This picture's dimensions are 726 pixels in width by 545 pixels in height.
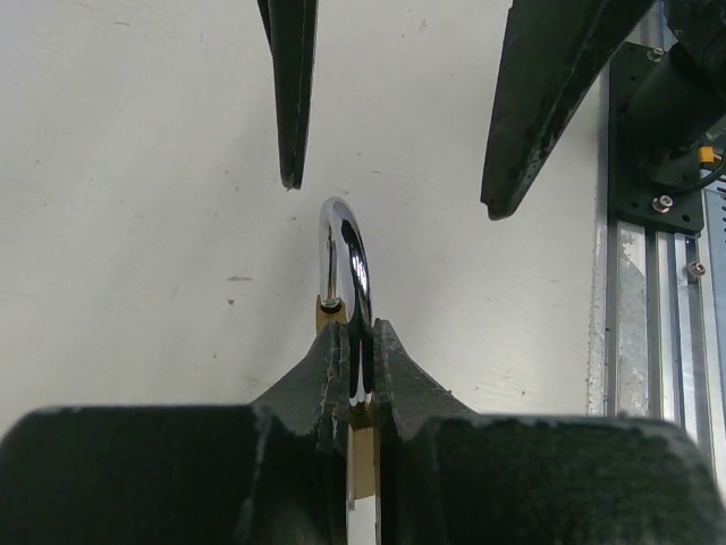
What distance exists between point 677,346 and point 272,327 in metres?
0.270

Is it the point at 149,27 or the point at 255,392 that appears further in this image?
the point at 149,27

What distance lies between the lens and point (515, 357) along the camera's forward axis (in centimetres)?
28.2

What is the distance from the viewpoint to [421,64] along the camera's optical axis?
0.385m

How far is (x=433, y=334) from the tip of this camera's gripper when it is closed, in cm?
14.4

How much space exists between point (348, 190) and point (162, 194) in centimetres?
13.1

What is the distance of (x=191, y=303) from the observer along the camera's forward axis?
279mm

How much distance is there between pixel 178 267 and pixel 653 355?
320mm

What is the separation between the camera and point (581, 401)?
0.274m

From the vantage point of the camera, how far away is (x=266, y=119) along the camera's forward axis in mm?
345

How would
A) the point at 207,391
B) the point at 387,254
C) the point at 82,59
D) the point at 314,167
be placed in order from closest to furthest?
the point at 207,391
the point at 387,254
the point at 314,167
the point at 82,59

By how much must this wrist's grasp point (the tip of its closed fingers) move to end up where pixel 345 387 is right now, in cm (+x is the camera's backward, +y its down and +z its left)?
(5.9, 0.4, 0.4)

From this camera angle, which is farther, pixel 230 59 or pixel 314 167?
pixel 230 59

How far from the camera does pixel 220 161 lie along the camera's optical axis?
32.6 centimetres

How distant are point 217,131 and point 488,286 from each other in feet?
0.757

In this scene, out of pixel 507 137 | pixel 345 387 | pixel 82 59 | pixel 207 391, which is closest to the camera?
pixel 345 387

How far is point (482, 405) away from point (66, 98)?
37.6cm

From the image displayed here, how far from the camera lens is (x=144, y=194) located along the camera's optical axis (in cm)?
30.9

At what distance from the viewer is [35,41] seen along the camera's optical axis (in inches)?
14.13

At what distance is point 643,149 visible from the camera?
0.356 metres

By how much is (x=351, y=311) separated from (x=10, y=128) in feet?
1.121

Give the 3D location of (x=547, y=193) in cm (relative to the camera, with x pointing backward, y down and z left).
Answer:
(-33.8, -6.4, -14.0)

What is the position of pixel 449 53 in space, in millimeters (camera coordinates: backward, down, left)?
(-393, -198, -77)

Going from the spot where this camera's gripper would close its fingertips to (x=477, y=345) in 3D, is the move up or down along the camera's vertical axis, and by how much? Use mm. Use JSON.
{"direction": "down", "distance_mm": 26}

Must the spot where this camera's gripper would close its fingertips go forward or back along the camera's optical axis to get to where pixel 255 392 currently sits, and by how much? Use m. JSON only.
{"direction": "forward", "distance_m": 0.111}

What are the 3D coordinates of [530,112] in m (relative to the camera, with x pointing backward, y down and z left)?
(-0.102, -0.038, -0.038)

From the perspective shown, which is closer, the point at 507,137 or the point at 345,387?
the point at 345,387
